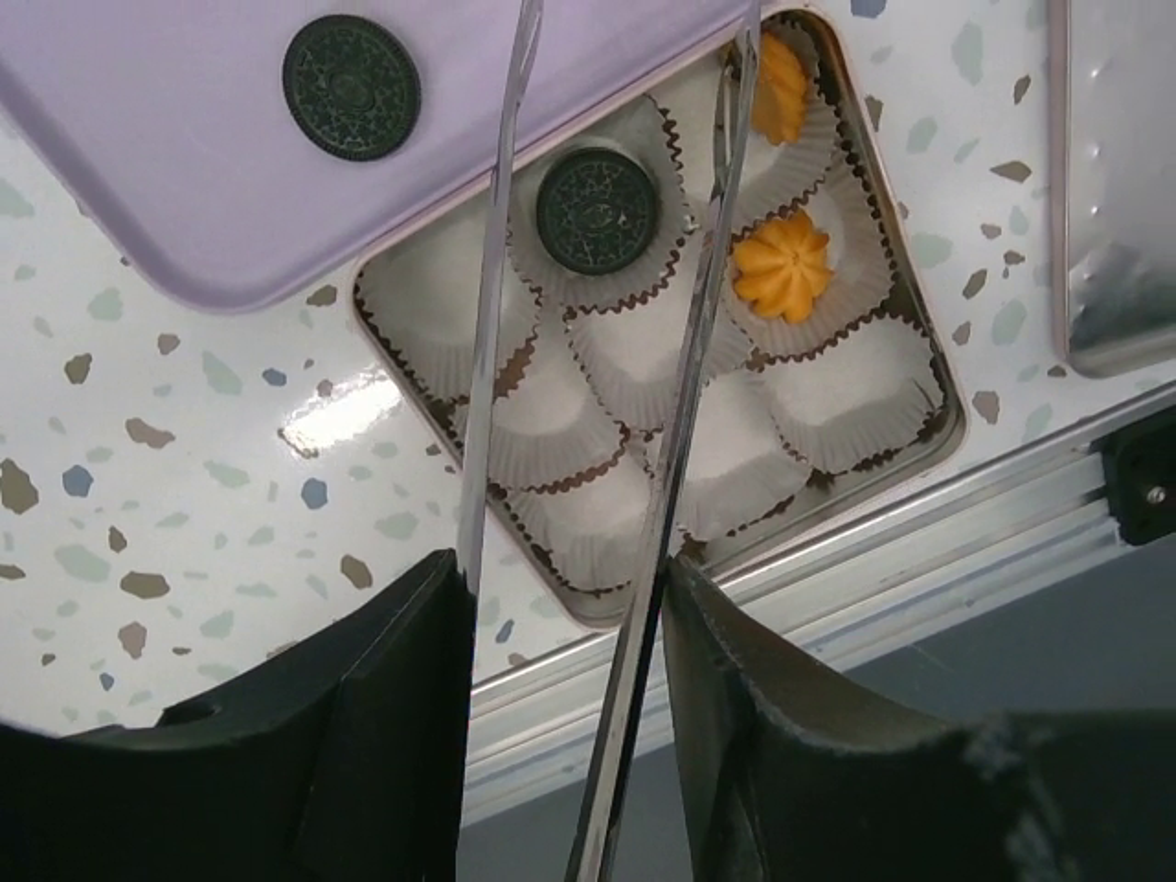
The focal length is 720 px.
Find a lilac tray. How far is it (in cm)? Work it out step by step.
Position in the image: (149, 100)
Edge pixels: (43, 156), (491, 156)
Apparent span = 491 - 43 = 448 px
Actual span ≈ 15.8 cm
Depth = focal length × actual span / apparent span = 720 × 15.8 / 448 = 25.4 cm
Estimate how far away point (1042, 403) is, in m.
0.35
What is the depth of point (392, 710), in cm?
9.2
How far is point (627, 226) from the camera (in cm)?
27.0
